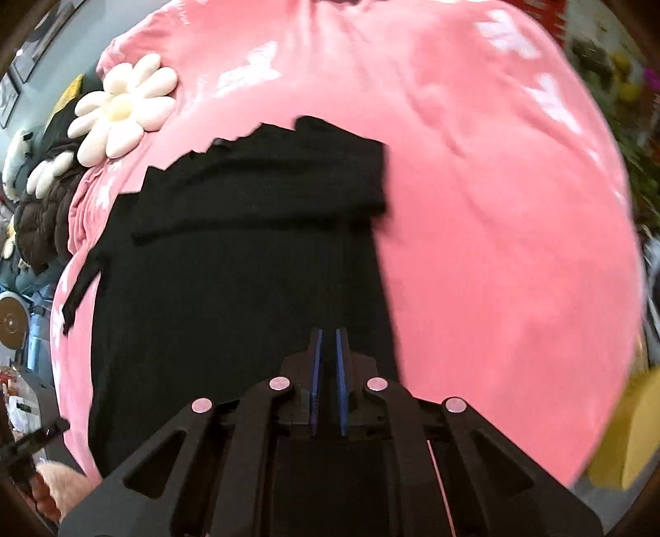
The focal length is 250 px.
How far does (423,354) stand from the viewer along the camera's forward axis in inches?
7.40

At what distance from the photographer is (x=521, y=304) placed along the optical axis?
0.606 ft

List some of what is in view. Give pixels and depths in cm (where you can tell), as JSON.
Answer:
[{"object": "daisy-shaped cushion", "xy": [123, 110]}, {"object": "garment", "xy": [231, 281], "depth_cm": 21.7}, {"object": "sleeve", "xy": [268, 181], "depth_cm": 26.6}, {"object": "dark brown padded jacket", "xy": [41, 218]}]

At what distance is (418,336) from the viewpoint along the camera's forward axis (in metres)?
0.196

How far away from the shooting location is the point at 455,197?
0.261 meters

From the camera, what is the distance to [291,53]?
0.553m

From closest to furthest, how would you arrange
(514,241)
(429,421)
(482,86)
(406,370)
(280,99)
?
(429,421)
(406,370)
(514,241)
(482,86)
(280,99)

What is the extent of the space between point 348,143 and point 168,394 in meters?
0.334

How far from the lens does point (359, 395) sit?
0.076 meters

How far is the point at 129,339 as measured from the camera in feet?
0.707

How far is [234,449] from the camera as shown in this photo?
0.048 m

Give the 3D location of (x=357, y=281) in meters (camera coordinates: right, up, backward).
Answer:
(0.023, -0.010, -0.206)

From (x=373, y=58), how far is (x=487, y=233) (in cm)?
47.1

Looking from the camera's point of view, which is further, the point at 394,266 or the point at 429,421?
the point at 394,266

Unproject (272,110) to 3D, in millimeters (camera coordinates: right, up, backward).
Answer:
(-104, 291, -396)

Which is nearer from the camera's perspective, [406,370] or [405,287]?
[406,370]

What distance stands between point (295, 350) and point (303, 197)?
14.3 centimetres

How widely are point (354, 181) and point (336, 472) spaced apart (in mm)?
249
